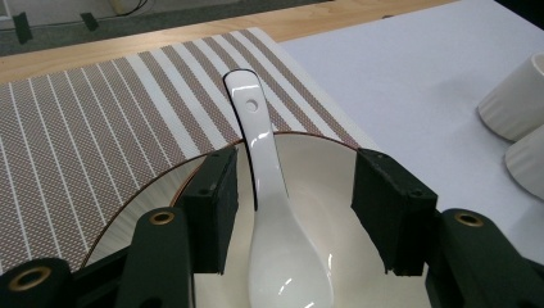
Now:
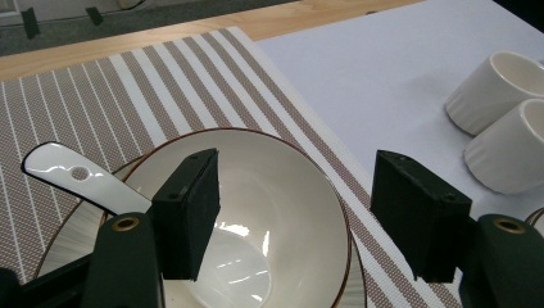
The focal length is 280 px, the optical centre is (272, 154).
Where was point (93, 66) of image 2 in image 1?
[109, 66]
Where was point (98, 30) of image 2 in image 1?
[93, 35]
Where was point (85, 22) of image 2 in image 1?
[79, 27]
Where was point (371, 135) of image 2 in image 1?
[408, 141]
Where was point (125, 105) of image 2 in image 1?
[146, 107]
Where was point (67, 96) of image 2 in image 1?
[82, 97]
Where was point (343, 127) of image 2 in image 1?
[378, 132]
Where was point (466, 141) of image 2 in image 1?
[504, 147]
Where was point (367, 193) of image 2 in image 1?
hidden
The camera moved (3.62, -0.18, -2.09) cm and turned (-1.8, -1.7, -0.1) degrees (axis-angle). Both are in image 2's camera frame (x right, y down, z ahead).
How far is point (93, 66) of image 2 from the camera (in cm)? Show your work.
In image 1: (109, 66)
Lens distortion: small
Corrected for the turn = (109, 66) rotated by (1.8, 1.7, 0.1) degrees = (118, 58)
Parallax in x = 118 − 93 = 25 px
Pixels from centre = 118 − 272 = -154 px
Depth = (focal length × move right − pixels from centre × move ahead) / parallax = (280 × 3.62 − (-154) × (-2.09)) / 25 = (1013.6 − 321.86) / 25 = 691.74 / 25 = 27.7 cm
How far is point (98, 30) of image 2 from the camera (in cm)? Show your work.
In image 1: (93, 35)
Lens distortion: small
Corrected for the turn = (93, 35) rotated by (1.8, 1.7, 0.1) degrees = (102, 26)
Parallax in x = 102 − 98 = 4 px, too small to triangulate
Depth by eye ≈ 128.4 cm
